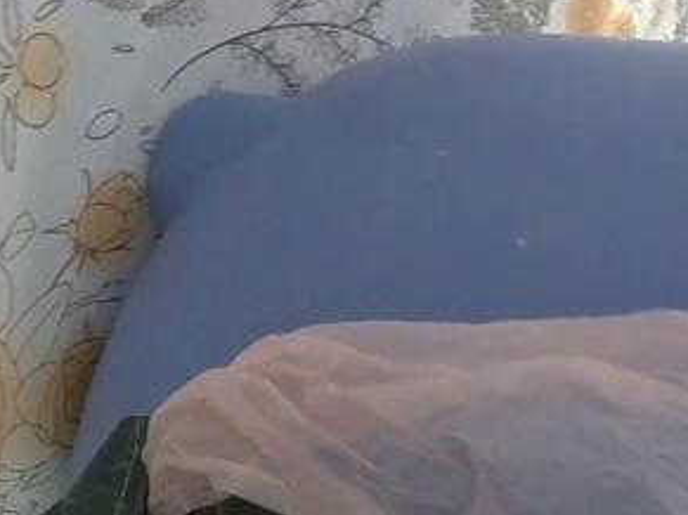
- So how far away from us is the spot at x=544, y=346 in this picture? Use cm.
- About 15.6 centimeters.
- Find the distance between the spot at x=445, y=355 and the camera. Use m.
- Looks like 0.151 meters.
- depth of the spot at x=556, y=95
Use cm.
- Approximately 19.2 centimeters.
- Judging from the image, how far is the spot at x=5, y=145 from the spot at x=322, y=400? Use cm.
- My estimate is 8.3 centimeters.
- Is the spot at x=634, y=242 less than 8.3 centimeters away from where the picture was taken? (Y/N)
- N
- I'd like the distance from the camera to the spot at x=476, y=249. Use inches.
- 6.7 inches from the camera.
